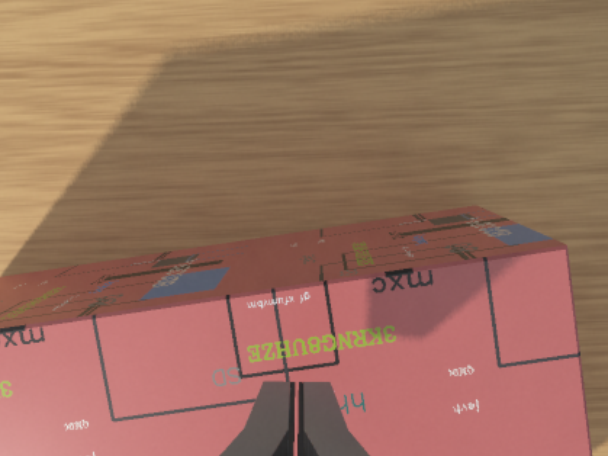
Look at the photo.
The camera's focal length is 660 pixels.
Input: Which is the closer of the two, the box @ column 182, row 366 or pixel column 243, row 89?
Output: The box @ column 182, row 366
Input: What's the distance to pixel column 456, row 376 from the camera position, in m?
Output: Roughly 0.153 m
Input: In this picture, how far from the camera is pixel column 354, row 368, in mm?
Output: Roughly 153 mm
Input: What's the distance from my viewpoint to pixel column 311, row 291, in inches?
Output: Roughly 5.9 in
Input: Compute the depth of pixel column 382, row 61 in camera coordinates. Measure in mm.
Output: Roughly 230 mm
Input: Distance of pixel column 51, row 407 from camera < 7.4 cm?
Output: No
